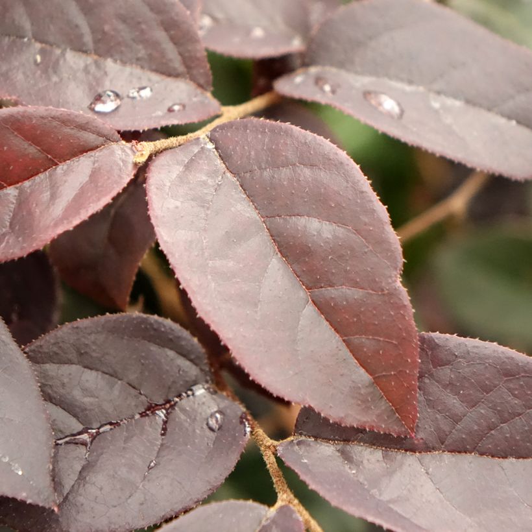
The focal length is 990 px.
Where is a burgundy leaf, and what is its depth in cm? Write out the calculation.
Location: (292, 269)
Opposite edges: (198, 139), (409, 430)
Size in pixels = sqrt((409 - 198)**2 + (430 - 139)**2) = 359 px
Real size ~ 3.6 cm
Distance from the camera = focal length * real size / size in pixels = 990 * 3.6 / 359 = 9.9 cm
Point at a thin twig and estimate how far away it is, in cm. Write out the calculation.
Location: (220, 119)
Opposite edges: (135, 157), (279, 95)
Size in pixels = sqrt((279 - 135)**2 + (157 - 95)**2) = 157 px
Real size ~ 1.9 cm
Distance from the camera = focal length * real size / size in pixels = 990 * 1.9 / 157 = 12.0 cm
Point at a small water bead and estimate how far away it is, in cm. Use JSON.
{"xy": [384, 104], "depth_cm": 12.1}
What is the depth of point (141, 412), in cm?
10.5
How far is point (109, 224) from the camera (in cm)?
11.9
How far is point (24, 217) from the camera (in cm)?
10.0
